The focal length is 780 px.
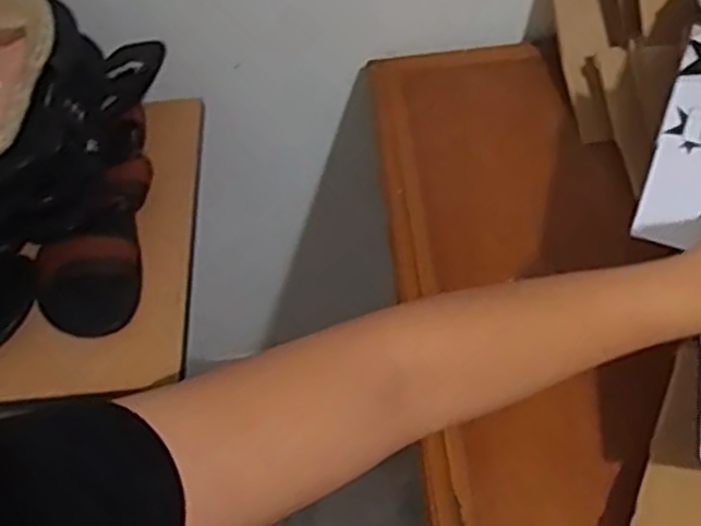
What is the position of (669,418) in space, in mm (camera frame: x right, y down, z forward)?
(260, 126, 630)

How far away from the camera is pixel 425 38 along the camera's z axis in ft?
3.412

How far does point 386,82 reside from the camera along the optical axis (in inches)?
38.04

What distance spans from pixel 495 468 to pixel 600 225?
0.955 ft

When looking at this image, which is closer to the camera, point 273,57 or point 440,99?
point 440,99

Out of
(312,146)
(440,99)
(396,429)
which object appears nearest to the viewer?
(396,429)

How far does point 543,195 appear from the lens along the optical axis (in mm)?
813

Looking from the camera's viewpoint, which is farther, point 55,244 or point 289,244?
point 289,244

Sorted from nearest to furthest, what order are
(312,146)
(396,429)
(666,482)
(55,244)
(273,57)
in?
(396,429)
(666,482)
(55,244)
(273,57)
(312,146)

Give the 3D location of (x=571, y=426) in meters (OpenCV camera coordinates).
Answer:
(0.189, 0.139, 0.663)

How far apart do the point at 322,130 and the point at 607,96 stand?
429 mm

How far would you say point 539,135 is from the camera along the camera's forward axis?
2.835 feet

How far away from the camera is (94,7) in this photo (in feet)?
3.331

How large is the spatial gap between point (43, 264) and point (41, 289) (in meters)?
0.026

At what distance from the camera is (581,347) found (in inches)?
16.54

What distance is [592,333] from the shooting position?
0.421 metres

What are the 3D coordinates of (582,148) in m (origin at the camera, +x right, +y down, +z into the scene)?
(0.257, -0.126, 0.856)

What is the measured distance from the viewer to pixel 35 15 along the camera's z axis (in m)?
0.795

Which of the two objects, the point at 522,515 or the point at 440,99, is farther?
the point at 440,99

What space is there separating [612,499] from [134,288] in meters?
0.509

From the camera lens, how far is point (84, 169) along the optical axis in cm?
79.6

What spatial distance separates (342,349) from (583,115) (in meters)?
0.605

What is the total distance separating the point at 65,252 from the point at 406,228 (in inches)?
13.76
